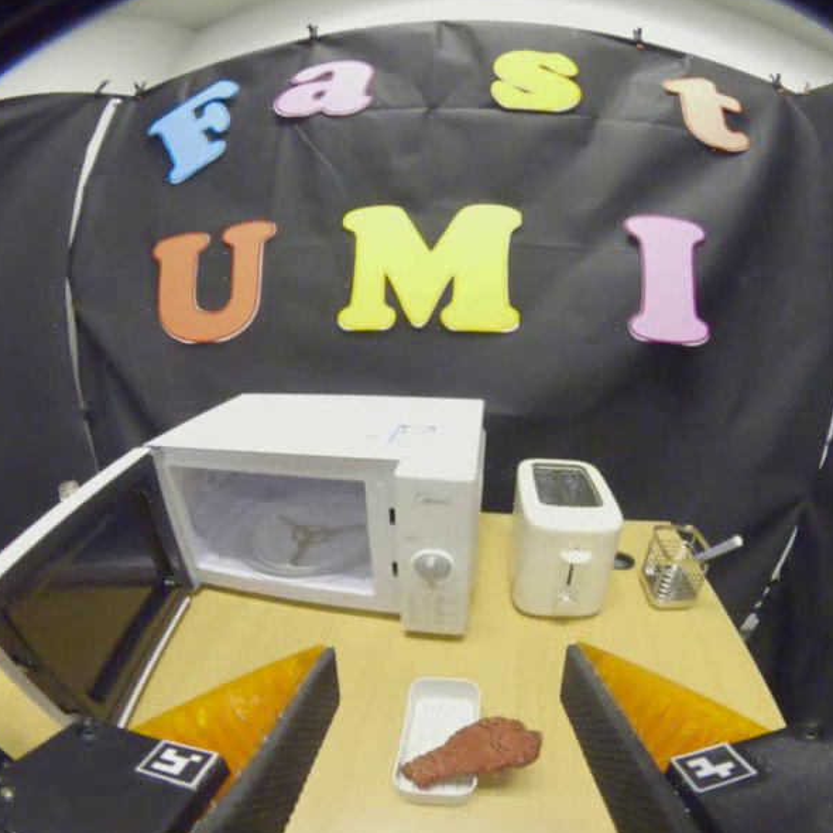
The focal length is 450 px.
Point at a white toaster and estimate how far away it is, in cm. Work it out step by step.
Location: (564, 537)
Edges: (513, 536), (619, 543)
Apparent size = sqrt((619 - 513)^2 + (543 - 536)^2) = 106 px
True size ≈ 12.8 cm
Distance from the camera = focal length * true size / apparent size = 450 * 12.8 / 106 = 54.3 cm
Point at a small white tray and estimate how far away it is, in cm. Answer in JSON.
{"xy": [438, 730], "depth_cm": 36.6}
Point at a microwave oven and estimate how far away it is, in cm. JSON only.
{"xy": [342, 504], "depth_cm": 67.9}
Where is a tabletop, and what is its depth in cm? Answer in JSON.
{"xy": [504, 808], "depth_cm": 28.8}
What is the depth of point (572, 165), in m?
0.663
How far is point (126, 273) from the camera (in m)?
0.797
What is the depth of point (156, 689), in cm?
38.8
